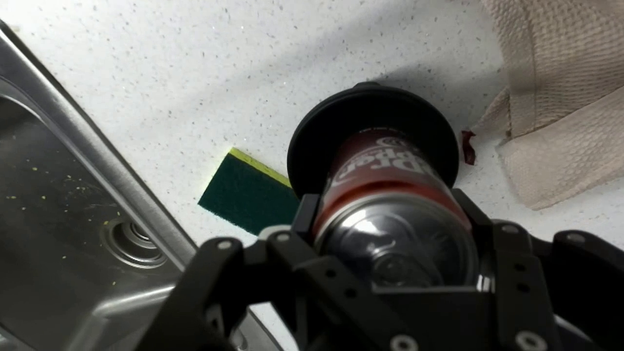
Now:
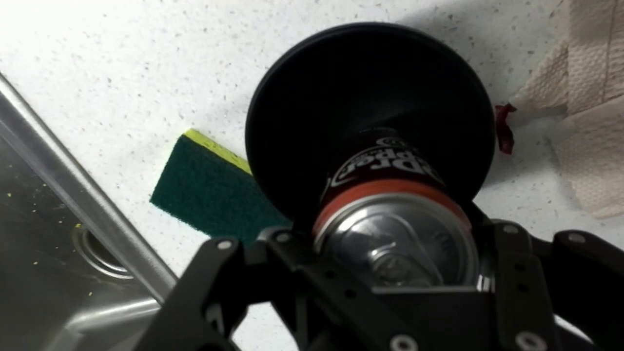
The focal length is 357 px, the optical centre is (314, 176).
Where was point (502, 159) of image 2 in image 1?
[467, 168]
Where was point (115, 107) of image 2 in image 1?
[172, 131]
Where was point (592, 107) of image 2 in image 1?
[527, 133]
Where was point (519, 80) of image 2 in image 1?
[478, 113]
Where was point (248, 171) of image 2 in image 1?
[280, 178]
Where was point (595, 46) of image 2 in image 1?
[526, 94]
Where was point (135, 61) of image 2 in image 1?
[192, 97]
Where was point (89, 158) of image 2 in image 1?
[145, 170]
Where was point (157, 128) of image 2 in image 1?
[205, 147]
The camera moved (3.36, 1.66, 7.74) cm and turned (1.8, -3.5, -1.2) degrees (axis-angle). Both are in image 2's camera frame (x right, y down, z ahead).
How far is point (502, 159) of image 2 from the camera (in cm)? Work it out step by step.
Match in image 1: (467, 168)
Lens distortion: small
Corrected for the turn = (467, 168) rotated by (-1.8, 3.5, 1.2) degrees = (494, 183)
Shift in y = 183 - 159 = 24 px
Pixels from centre = 183 - 176 = 7 px
Depth = (focal length · move down - pixels from centre · move ahead) / shift = (357 · 1.66 - 7 · 7.74) / 24 = (592.62 - 54.18) / 24 = 538.44 / 24 = 22.4 cm
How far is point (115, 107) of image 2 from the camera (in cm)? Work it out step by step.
Match in image 1: (172, 131)
Lens distortion: small
Corrected for the turn = (172, 131) rotated by (-1.8, 3.5, 1.2) degrees = (198, 141)
Shift in x = 198 - 115 = 83 px
Pixels from centre = 198 - 314 = -116 px
Depth = (focal length · move right - pixels from centre · move ahead) / shift = (357 · 3.36 - (-116) · 7.74) / 83 = (1199.52 - (-897.84)) / 83 = 2097.36 / 83 = 25.3 cm
